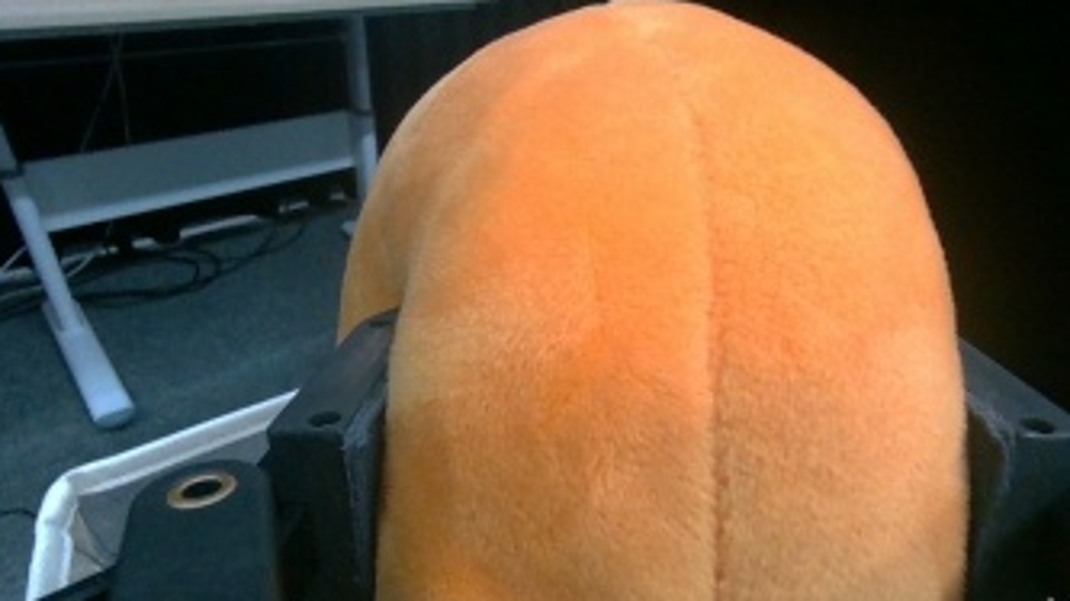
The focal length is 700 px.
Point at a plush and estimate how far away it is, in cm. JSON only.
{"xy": [657, 380], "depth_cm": 6.3}
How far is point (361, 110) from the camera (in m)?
1.743
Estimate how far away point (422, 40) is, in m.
2.002
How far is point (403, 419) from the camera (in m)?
0.071
